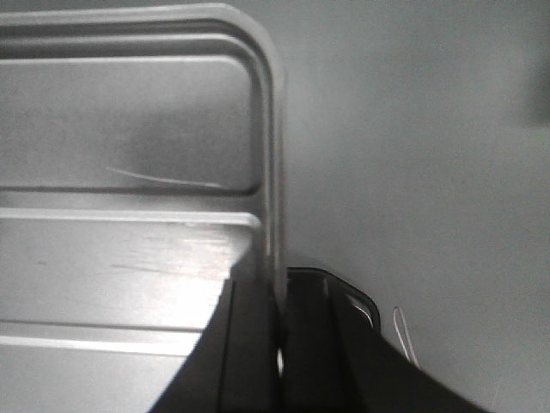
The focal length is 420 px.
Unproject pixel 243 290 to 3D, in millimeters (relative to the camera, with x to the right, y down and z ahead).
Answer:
(-7, 24, 104)

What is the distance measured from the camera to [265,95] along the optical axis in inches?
5.13

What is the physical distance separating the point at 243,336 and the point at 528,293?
3.581 feet

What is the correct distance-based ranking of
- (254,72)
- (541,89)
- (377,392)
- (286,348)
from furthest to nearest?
(541,89) > (254,72) > (286,348) > (377,392)

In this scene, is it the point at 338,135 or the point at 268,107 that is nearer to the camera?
the point at 268,107

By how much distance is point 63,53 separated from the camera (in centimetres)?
14.3

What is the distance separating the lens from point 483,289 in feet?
3.25

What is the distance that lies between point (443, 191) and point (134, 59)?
0.96 m

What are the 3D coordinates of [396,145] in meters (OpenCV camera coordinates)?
(0.288, -0.107, 0.996)

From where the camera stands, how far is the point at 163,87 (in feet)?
0.44

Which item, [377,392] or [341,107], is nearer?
[377,392]

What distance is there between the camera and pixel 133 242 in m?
0.14

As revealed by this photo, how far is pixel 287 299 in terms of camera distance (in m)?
0.10

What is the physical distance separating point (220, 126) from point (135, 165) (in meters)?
0.03

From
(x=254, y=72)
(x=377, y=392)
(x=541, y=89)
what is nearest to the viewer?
(x=377, y=392)

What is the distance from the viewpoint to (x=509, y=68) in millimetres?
964

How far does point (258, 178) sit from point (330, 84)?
0.90 m

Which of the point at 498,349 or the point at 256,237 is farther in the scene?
the point at 498,349

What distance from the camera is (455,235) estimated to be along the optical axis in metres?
0.98

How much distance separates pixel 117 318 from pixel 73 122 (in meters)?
0.07

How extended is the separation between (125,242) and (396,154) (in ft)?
3.03

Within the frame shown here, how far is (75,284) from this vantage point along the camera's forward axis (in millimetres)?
150

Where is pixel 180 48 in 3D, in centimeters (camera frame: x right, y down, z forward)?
(-2.9, -4.4, 13.0)
